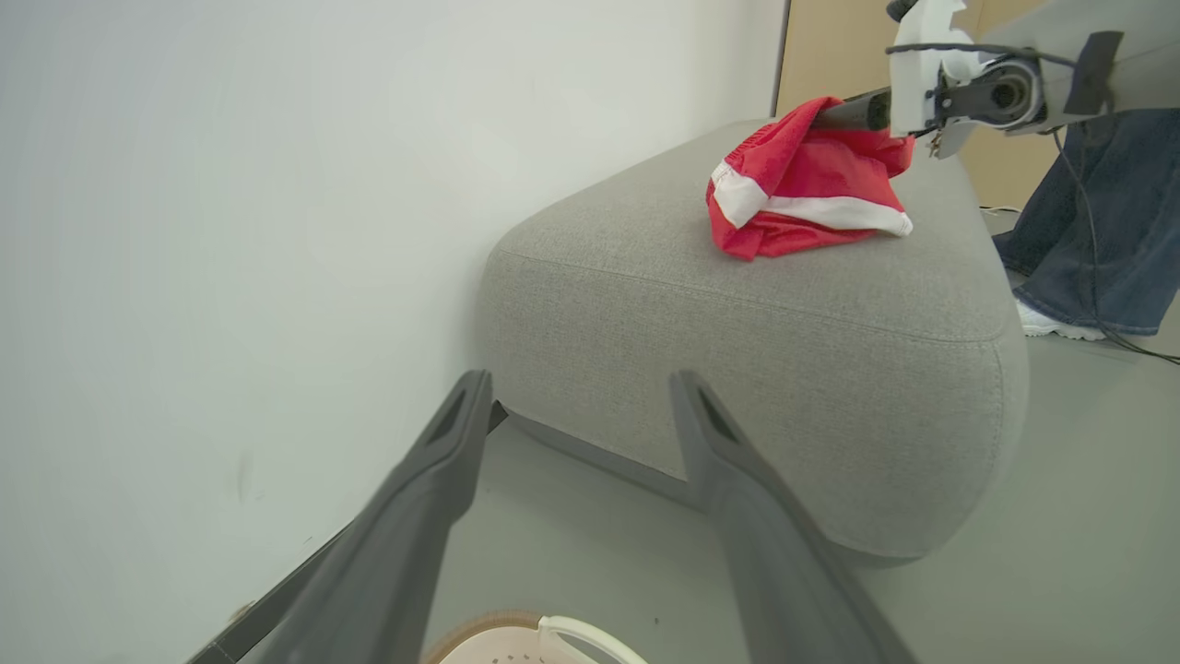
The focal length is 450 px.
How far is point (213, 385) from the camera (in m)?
0.371
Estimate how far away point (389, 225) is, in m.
0.472
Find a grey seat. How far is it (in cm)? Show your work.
Pixel: (738, 351)
Edge pixels: (518, 225), (1027, 399)
Size in the image = √((1027 − 518)² + (399 − 225)²) = 538 px
Actual size ≈ 50.2 cm
Distance = focal length × actual size / size in the image = 450 × 50.2 / 538 = 42.0 cm
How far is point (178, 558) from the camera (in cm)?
37.7
